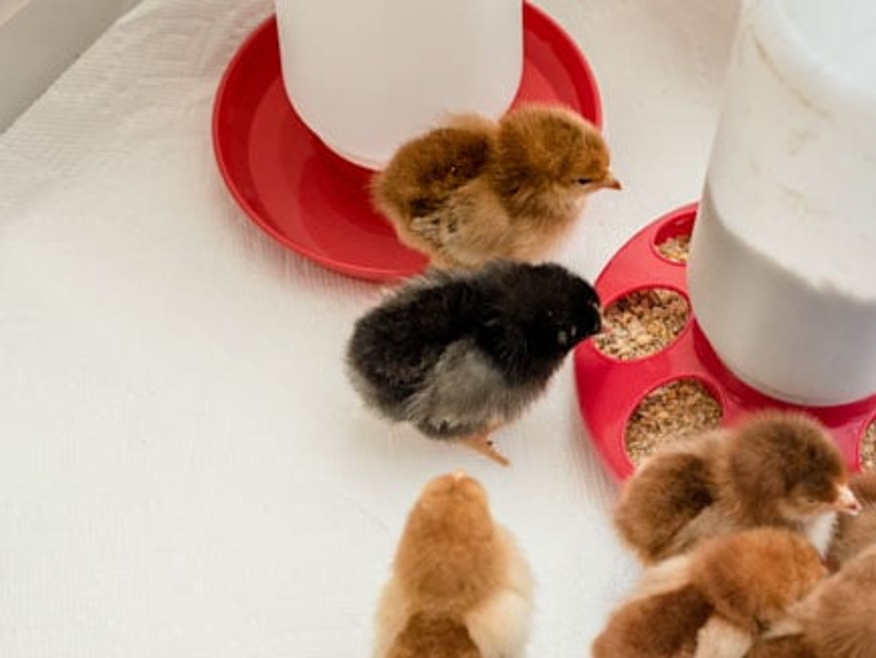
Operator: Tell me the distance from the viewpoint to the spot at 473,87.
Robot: It's about 0.915 meters away.
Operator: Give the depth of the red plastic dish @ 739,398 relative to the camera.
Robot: Approximately 0.888 meters.
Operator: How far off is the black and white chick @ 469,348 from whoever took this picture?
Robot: The black and white chick @ 469,348 sits about 0.847 meters away.
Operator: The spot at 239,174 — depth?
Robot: About 0.958 meters.
